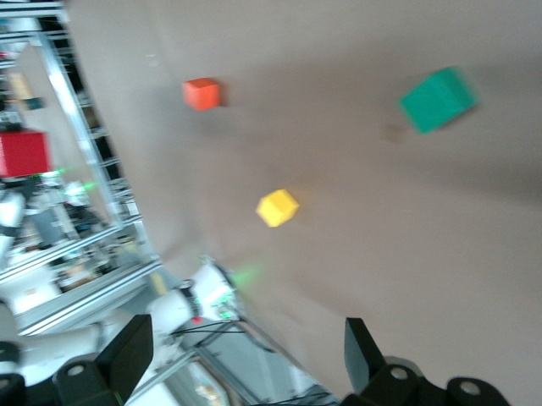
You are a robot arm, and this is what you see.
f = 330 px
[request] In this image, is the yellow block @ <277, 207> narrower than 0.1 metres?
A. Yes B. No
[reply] A
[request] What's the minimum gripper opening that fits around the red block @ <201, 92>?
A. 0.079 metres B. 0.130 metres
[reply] A
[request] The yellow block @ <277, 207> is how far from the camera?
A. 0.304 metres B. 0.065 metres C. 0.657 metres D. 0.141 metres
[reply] C
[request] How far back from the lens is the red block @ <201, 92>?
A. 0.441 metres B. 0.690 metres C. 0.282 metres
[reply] B
